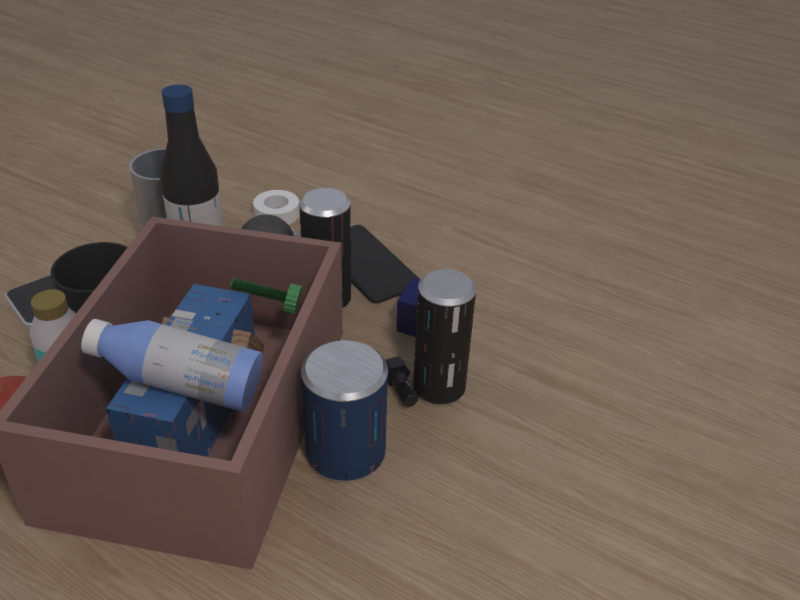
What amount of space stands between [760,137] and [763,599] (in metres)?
0.83

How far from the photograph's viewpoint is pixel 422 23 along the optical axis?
163.8 centimetres

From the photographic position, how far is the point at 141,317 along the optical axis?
0.87m

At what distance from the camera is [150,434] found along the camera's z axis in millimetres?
710

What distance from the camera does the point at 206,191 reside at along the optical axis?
0.91m

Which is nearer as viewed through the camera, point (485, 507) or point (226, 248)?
point (485, 507)

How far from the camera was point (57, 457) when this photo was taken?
0.66 m

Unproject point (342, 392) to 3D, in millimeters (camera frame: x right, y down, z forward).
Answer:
(-47, 76, 705)

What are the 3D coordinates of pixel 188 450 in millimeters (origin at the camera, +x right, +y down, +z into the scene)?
(-182, 129, 738)

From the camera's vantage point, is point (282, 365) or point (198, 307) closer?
point (282, 365)

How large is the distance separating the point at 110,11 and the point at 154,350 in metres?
1.17

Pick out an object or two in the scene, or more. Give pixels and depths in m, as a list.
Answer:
- can (344, 409): 0.709 m
- bottle (178, 361): 0.690 m

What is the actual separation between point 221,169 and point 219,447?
1.690ft

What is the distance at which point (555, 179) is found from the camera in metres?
1.20

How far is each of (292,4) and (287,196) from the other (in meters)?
0.74

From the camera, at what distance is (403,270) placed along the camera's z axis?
1008 millimetres

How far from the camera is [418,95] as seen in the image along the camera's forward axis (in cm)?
139.3
